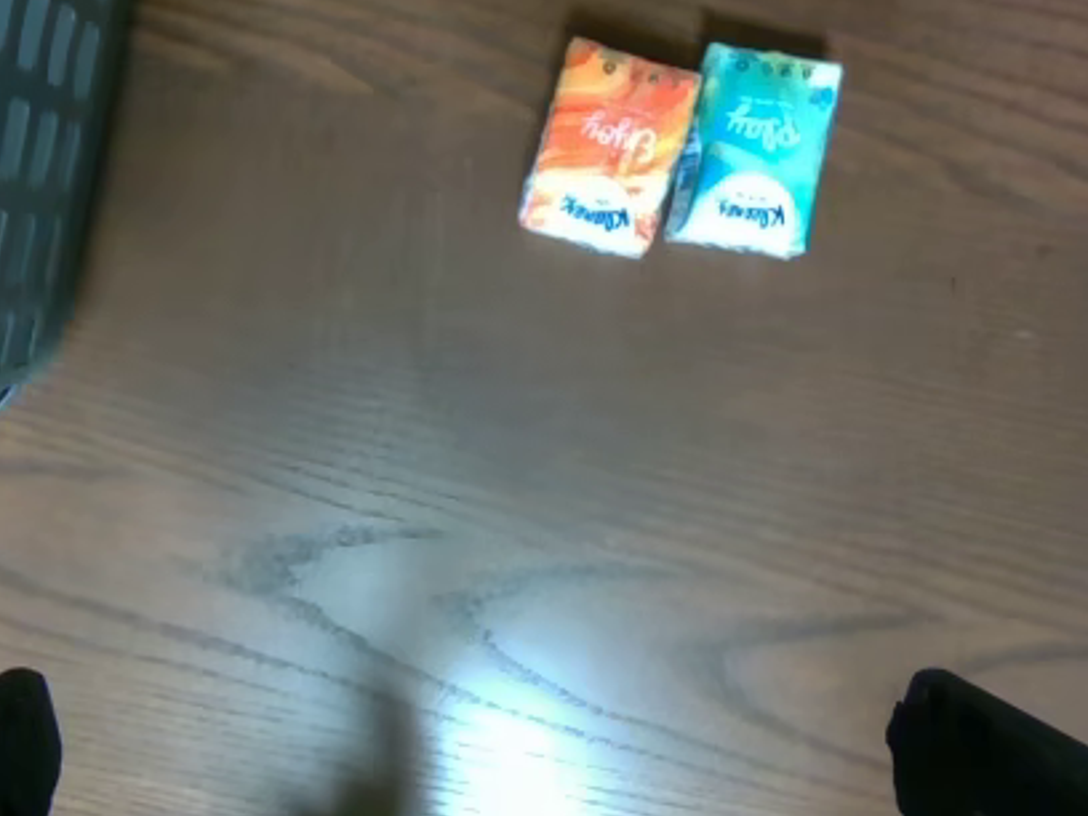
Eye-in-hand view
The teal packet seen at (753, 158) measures 5.0 centimeters across.
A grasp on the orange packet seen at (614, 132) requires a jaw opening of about 5.0 centimeters.
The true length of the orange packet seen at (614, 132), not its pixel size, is 7.3 centimeters.
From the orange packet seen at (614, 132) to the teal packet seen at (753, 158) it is 5.3 centimeters.
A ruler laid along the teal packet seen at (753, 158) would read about 7.3 centimeters.
